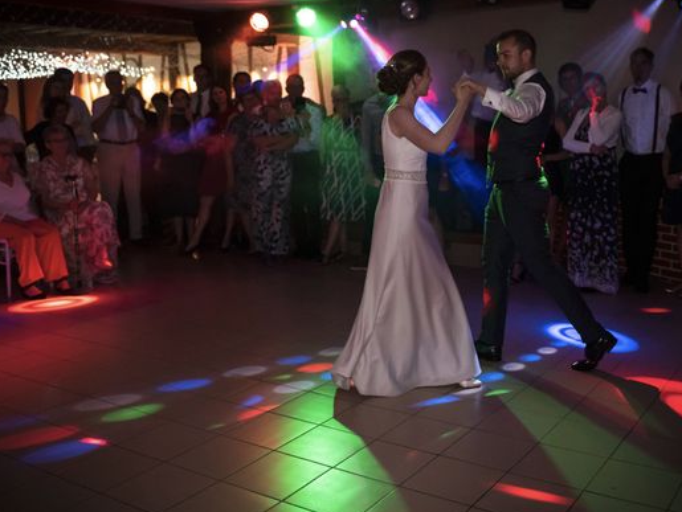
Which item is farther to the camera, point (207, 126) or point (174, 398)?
point (207, 126)

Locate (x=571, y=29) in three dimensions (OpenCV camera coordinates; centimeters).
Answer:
(221, -217, 756)

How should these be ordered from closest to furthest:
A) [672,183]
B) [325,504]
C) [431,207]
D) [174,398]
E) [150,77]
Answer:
[325,504] → [174,398] → [672,183] → [431,207] → [150,77]

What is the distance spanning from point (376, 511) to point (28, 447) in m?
1.51

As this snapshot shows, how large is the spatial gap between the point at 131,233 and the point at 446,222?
329 centimetres

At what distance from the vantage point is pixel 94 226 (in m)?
6.29

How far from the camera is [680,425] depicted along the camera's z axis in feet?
11.1

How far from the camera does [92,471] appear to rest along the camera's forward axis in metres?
3.00

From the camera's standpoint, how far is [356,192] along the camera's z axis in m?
7.14

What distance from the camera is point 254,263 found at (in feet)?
23.7

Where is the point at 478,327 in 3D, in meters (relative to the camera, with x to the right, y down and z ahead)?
(0.88, 0.46, 5.06)

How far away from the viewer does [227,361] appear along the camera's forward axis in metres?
4.36

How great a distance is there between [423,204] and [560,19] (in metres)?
4.67

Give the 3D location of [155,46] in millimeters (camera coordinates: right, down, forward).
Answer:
(-3031, -3420, 12803)

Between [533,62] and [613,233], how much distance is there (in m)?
2.33

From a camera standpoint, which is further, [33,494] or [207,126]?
[207,126]

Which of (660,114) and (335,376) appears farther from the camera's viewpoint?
(660,114)

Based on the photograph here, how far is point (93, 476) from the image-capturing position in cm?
295

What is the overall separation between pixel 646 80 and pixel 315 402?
3866mm

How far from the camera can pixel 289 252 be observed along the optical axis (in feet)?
24.5

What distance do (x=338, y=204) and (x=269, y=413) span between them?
3.82 meters

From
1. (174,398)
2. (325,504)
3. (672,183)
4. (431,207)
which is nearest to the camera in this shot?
(325,504)

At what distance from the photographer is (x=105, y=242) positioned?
20.9 ft
